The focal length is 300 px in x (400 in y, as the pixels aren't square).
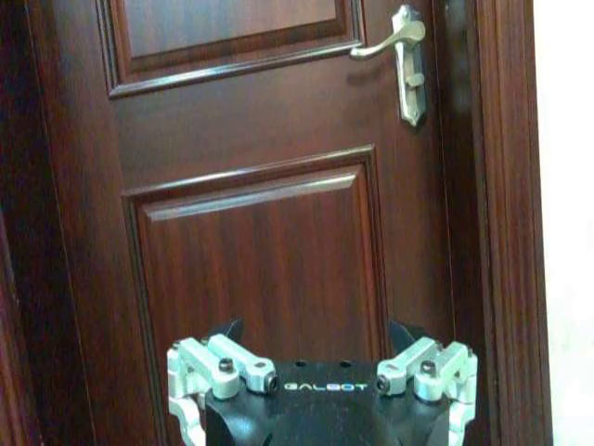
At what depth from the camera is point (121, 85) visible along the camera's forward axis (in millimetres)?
548

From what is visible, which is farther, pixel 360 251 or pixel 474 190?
pixel 360 251

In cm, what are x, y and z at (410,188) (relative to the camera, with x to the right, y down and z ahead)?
(19.8, -5.3, 55.3)

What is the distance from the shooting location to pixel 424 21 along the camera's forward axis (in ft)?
1.737

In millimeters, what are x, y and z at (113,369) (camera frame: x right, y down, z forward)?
(-367, 208, 588)

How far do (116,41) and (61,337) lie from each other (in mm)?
412

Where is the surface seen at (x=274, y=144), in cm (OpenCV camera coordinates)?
(-5.0, -11.2, 55.2)

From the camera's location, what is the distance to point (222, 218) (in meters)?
0.565

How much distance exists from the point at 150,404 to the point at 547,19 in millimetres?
823

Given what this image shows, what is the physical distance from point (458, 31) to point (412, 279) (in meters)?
0.317

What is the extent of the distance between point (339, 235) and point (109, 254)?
1.422ft

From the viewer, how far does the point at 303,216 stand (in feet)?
1.844

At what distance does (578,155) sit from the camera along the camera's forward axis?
0.444 m

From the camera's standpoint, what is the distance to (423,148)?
546mm

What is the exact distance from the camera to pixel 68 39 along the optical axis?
0.543 metres

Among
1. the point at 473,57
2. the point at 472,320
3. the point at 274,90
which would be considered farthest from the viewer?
the point at 274,90

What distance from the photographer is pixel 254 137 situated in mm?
552

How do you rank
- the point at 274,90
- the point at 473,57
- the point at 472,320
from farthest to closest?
the point at 274,90
the point at 472,320
the point at 473,57

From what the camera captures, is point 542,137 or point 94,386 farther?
point 94,386

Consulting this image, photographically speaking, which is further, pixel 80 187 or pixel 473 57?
pixel 80 187

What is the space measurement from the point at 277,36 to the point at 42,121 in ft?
1.445

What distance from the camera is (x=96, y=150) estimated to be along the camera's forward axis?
1.829 feet

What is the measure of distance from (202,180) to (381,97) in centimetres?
34.4
